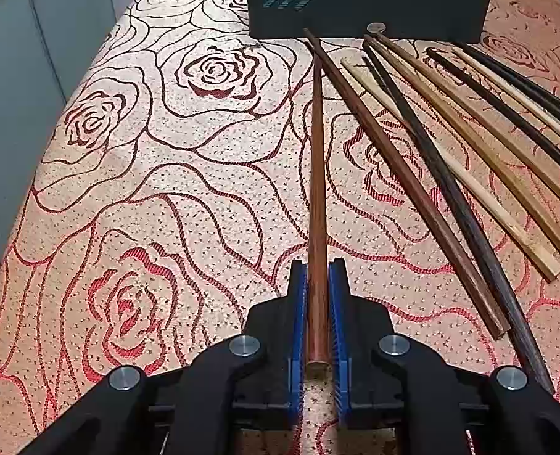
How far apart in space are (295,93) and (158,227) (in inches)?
4.83

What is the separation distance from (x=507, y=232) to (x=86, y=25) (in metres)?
1.07

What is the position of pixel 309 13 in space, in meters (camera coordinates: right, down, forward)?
(0.021, -0.166, 0.263)

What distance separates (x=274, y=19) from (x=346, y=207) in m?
0.18

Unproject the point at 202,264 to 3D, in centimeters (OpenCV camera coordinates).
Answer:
(-3.2, 1.6, 15.6)

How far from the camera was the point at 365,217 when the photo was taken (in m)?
0.17

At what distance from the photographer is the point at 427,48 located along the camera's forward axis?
26.2 centimetres

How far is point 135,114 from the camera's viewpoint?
22.1 centimetres

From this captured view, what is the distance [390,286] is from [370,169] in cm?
6.6

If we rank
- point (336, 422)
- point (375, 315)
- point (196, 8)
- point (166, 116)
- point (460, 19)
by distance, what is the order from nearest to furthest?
1. point (375, 315)
2. point (336, 422)
3. point (166, 116)
4. point (460, 19)
5. point (196, 8)

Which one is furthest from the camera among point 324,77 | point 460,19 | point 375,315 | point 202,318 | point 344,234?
point 460,19

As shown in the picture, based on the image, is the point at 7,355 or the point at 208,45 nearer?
the point at 7,355

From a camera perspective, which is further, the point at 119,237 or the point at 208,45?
the point at 208,45

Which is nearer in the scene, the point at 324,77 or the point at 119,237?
the point at 119,237

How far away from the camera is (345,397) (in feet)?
0.22

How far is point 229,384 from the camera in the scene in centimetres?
6.9

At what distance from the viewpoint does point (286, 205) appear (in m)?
0.17

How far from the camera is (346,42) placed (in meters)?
0.28

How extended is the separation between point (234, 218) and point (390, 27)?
0.720ft

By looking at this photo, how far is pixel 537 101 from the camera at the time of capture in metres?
0.23

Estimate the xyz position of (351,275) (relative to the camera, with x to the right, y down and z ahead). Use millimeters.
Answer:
(29, 20, 151)

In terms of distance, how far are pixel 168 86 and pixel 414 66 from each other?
0.18 m

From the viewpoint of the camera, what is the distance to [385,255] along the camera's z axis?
156mm
